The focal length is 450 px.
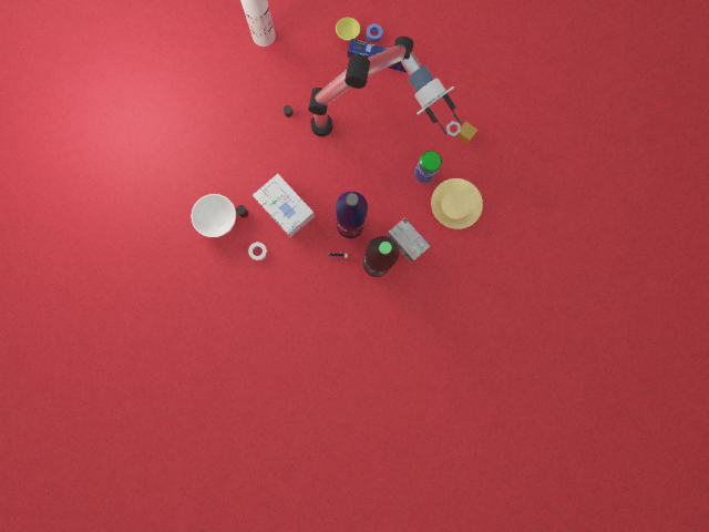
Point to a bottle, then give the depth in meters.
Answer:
(350, 214), 1.193 meters

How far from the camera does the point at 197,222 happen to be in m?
1.414

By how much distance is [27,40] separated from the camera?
4.940 feet

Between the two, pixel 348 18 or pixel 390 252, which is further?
pixel 348 18

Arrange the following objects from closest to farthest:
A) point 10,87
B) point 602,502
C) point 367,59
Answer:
point 367,59
point 602,502
point 10,87

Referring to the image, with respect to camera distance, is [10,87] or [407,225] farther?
[10,87]

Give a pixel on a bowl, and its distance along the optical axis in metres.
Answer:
(348, 29), 1.535 metres

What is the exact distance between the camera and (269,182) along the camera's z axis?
1.405 metres

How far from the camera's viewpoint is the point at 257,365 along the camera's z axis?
139.6 cm

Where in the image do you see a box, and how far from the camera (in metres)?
[408,241], 1.381 metres

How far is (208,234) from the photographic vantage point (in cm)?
141.1

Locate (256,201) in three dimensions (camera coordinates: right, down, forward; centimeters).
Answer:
(-31.5, -20.8, 145.9)

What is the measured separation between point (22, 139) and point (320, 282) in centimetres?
106.9

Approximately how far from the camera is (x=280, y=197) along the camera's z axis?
1400 millimetres

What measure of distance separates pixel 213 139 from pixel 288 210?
1.193ft

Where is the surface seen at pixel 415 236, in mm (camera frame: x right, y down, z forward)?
(187, -89, 1383)

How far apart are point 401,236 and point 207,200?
24.18 inches

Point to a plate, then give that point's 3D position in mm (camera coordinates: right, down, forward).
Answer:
[456,203], at (332, -203, 1470)

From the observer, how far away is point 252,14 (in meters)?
1.368

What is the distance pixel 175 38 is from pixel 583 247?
59.57 inches

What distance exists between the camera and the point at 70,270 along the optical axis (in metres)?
1.417
